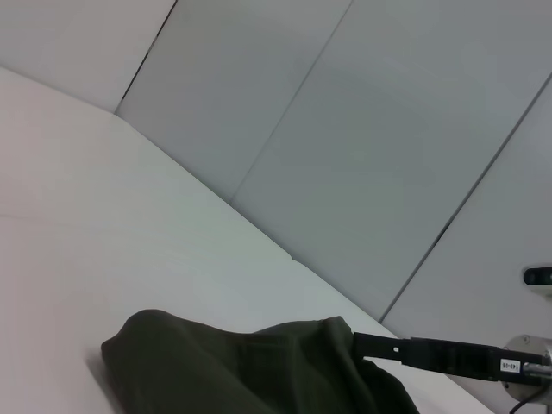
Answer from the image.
please estimate depth for the surface at (186, 211) Answer: 822mm
Guess how far the surface at (240, 15) is from the lens. Answer: 1089mm
camera distance: the surface at (223, 17) less than the surface at (453, 152)? Return a boolean. Answer: false
The surface at (453, 152) from the surface at (186, 211), distance? Answer: 442mm
What's the depth to the surface at (270, 109)? Answer: 1038mm
Taking 700mm as the threshold, is the surface at (31, 86) beyond it from the camera? Return a boolean. Answer: true
